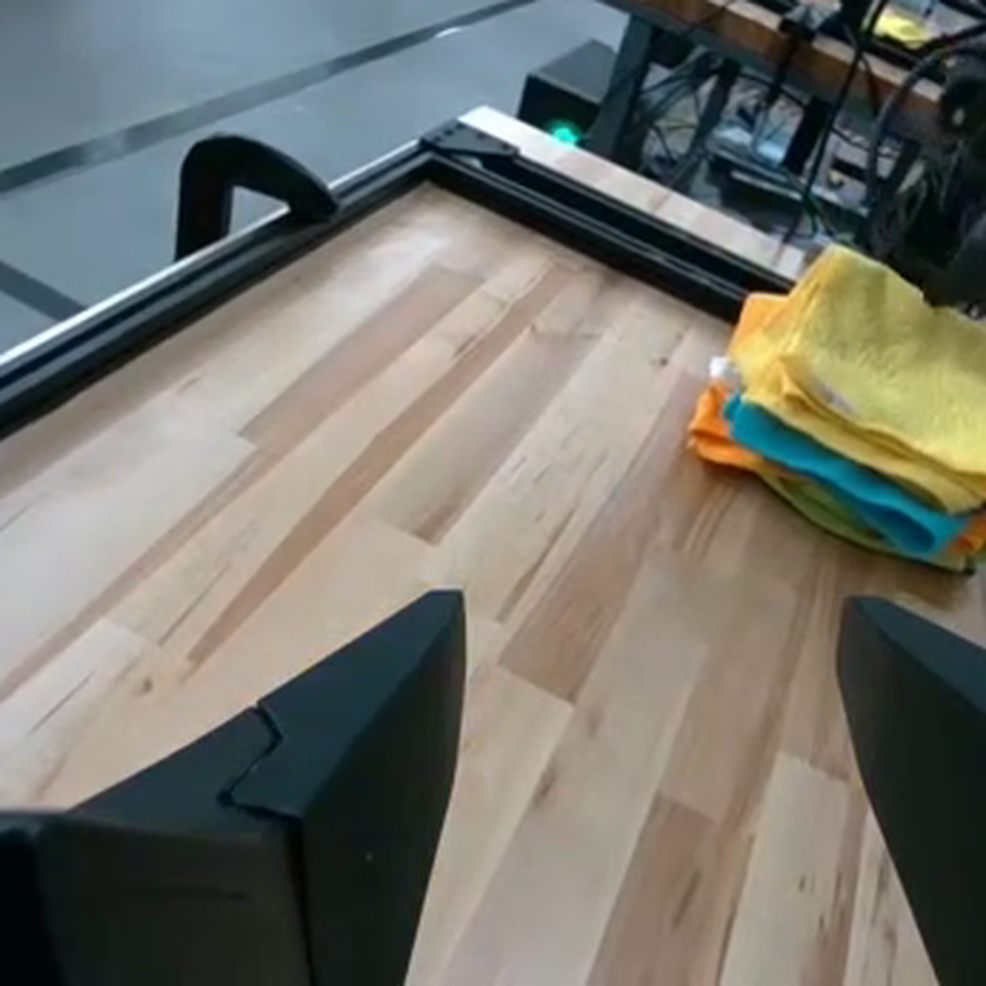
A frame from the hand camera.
### If this photo were printed on thin paper and viewed from the back against a light, which side would the yellow towel seen at 887,375 be on, left or right? Format: JSON
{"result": "left"}

### Say someone nudges the yellow towel seen at 887,375 straight away from the middle of the picture. Would it slide left or right? Format: JSON
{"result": "right"}

